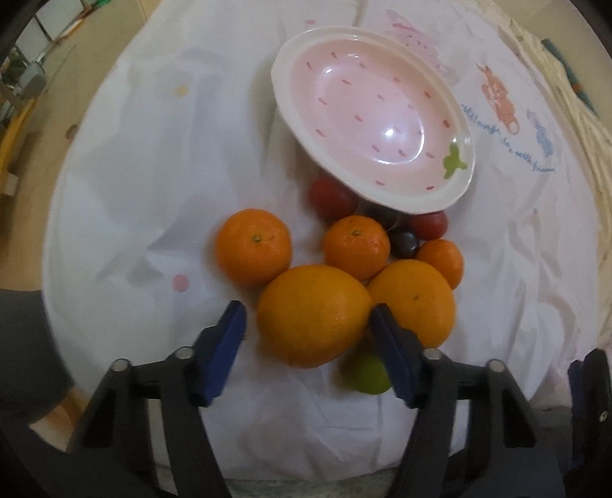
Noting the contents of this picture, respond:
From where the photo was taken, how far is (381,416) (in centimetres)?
14.0

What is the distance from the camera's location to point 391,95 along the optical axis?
0.622ft

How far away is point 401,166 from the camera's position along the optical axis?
0.603 ft

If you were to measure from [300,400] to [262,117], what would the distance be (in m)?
0.192

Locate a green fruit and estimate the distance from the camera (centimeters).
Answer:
[368,375], 12.7 centimeters

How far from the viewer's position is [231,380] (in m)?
0.118

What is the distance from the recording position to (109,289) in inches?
4.17

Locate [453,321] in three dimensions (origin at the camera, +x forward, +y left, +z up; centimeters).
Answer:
(12.5, -9.3, -4.6)

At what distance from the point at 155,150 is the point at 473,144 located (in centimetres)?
27.3

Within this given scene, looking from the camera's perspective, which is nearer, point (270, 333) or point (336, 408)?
point (270, 333)

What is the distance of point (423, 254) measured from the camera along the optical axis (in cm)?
15.7

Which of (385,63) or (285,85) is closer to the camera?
(285,85)

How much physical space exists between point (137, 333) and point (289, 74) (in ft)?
0.668

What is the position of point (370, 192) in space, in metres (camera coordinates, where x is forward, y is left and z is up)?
(0.145, -0.041, 0.036)

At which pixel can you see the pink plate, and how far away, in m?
[364, 116], 0.181 m

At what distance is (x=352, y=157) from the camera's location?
0.169 meters

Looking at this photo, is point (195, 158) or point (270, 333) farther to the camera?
point (195, 158)

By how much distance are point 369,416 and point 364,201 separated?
0.513ft

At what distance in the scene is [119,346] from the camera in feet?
0.333
